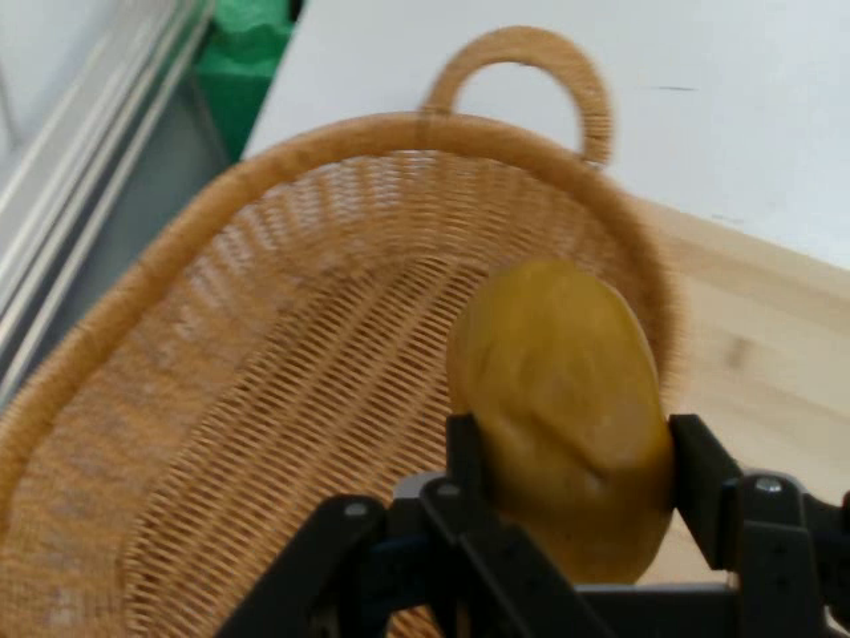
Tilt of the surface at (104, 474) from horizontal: 52°
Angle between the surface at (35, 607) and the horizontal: 67°
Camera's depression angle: 54°
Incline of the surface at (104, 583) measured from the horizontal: 31°
